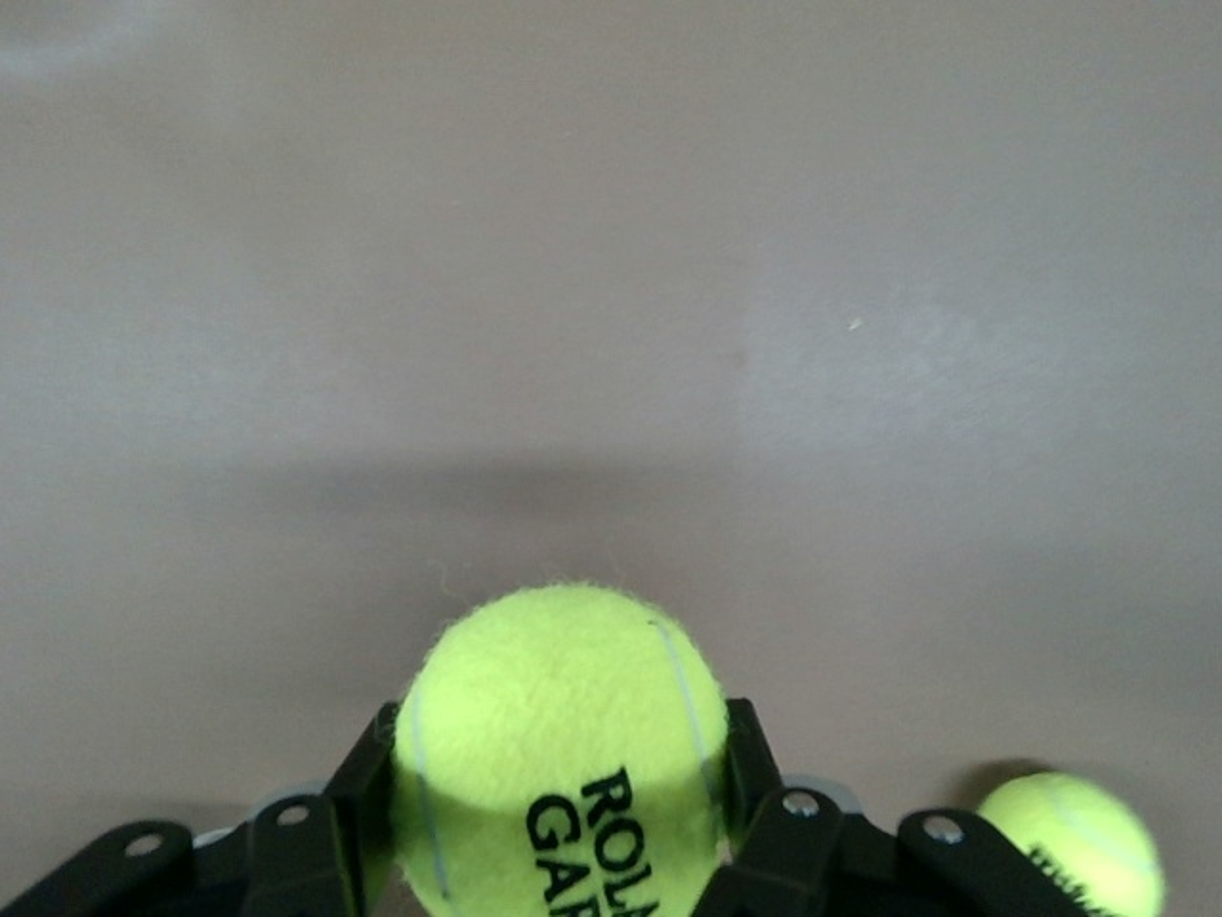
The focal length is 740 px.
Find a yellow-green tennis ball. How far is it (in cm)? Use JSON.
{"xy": [562, 725], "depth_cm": 11.7}
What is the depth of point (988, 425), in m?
0.340
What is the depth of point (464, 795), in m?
0.116
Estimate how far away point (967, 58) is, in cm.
33.3
